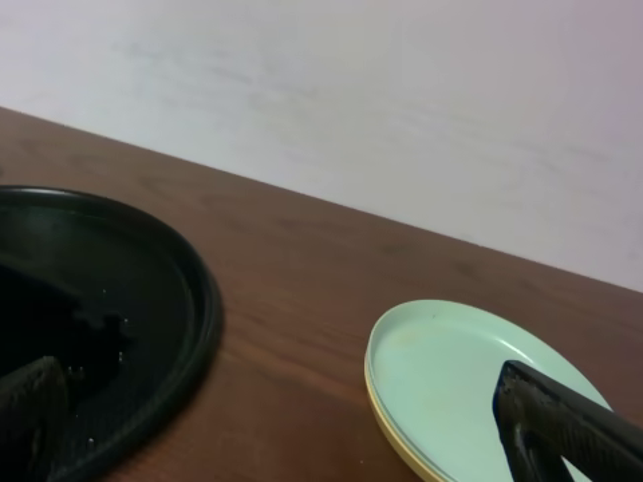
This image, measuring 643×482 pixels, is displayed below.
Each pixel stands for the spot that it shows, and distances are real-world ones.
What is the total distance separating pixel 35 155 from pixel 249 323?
430 mm

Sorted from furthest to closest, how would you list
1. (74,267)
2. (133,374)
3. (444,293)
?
(444,293) → (74,267) → (133,374)

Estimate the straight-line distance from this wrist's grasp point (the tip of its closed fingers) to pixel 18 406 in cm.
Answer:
5.1

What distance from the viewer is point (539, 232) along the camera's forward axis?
592mm

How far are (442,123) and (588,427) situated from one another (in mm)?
526

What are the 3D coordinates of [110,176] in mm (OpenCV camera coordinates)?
(-283, -87, 554)

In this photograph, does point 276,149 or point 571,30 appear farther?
point 276,149

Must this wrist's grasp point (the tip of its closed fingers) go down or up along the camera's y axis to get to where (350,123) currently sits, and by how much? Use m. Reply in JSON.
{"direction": "up", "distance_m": 0.189}

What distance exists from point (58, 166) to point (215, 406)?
1.436 feet

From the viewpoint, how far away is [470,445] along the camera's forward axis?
0.303m

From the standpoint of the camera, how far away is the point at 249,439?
0.890 ft

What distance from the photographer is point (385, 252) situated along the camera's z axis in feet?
1.739

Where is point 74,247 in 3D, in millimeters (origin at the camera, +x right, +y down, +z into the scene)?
(-234, 6, 388)

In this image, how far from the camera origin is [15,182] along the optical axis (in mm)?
489

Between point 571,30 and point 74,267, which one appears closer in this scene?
point 74,267

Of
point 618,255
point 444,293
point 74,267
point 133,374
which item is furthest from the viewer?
point 618,255

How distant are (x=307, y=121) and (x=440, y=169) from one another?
0.186m

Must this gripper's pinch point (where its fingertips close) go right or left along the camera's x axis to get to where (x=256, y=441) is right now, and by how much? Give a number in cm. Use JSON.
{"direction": "left", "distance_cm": 3.1}

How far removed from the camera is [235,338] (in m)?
0.347

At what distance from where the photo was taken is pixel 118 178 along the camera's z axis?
55.0cm

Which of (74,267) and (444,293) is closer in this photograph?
(74,267)

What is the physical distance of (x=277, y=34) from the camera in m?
0.547

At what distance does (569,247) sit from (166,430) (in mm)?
541

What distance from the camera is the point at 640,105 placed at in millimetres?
502

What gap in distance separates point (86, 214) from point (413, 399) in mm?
360

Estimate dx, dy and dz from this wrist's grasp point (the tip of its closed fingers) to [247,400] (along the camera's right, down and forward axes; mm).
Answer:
(-41, 76, 202)

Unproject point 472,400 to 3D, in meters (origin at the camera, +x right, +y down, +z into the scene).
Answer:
(0.111, 0.119, 0.337)
